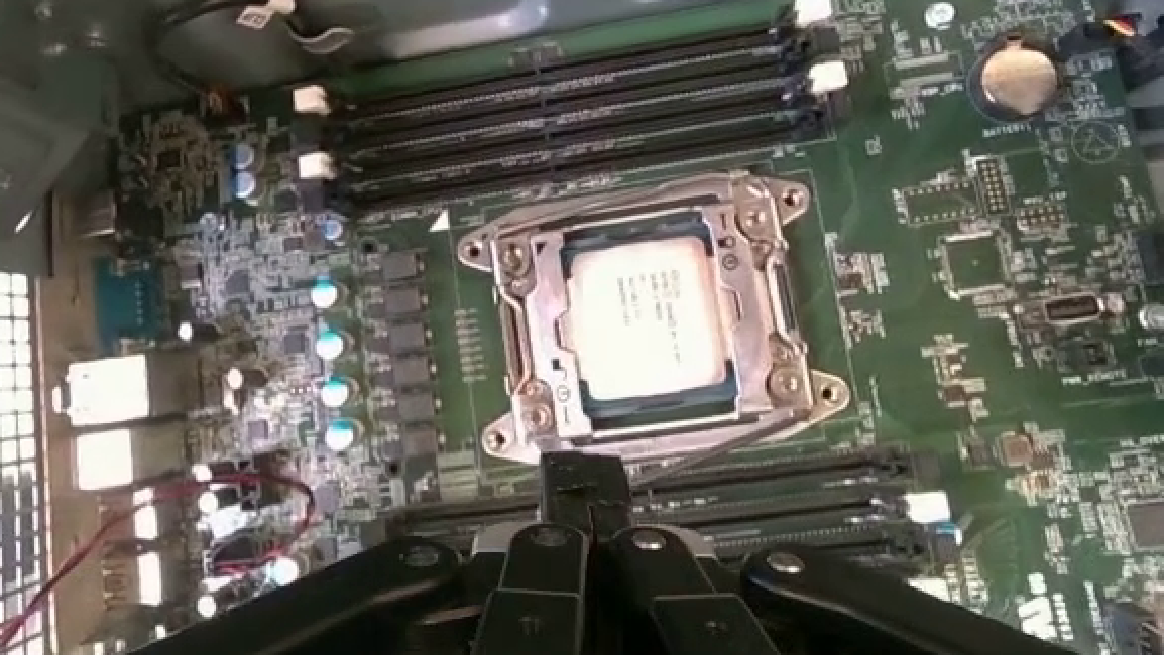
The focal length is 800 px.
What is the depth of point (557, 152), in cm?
23.9
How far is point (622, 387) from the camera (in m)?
0.22
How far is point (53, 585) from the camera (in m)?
0.21
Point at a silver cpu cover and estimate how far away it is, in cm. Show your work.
Position in the image: (636, 321)
Opposite edges: (632, 190), (671, 453)
Apparent size = √((671 − 632)² + (453 − 190)²) = 266 px
Actual size ≈ 7.5 cm
Depth = focal length × actual size ÷ apparent size = 800 × 7.5 ÷ 266 = 22.6 cm
